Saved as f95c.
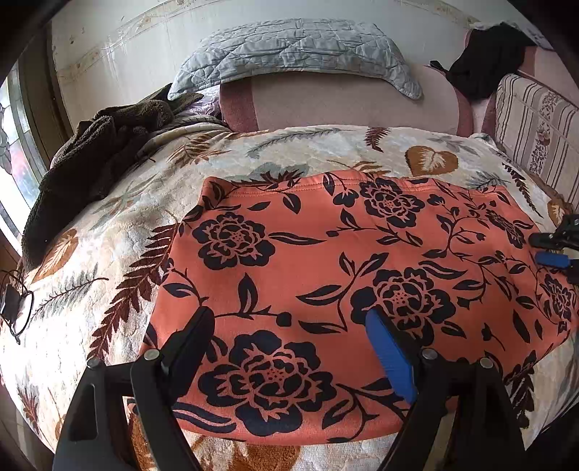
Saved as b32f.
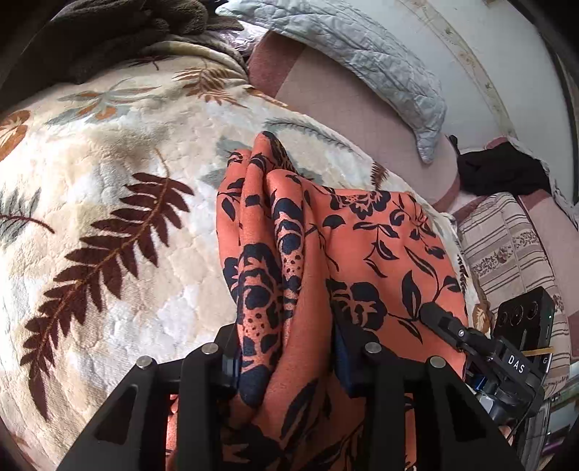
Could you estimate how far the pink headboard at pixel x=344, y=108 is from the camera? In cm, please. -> 43.4
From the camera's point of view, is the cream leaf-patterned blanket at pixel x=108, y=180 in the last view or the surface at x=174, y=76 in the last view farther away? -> surface at x=174, y=76 in the last view
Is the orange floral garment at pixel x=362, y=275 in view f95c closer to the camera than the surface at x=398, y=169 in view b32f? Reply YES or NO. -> YES.
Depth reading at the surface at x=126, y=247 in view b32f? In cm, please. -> 12.4
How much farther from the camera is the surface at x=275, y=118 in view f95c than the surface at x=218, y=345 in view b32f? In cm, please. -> 41.4
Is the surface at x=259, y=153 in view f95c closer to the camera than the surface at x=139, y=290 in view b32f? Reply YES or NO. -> NO.
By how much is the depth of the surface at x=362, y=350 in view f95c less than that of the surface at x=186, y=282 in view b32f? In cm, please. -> 2.5
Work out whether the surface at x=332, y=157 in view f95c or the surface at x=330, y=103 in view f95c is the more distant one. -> surface at x=330, y=103 in view f95c
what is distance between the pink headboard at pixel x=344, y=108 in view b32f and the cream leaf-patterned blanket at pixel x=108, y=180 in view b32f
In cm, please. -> 49.6
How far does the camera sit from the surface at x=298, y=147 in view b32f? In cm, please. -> 31.2
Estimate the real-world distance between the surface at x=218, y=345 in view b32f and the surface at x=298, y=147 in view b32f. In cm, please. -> 30.6
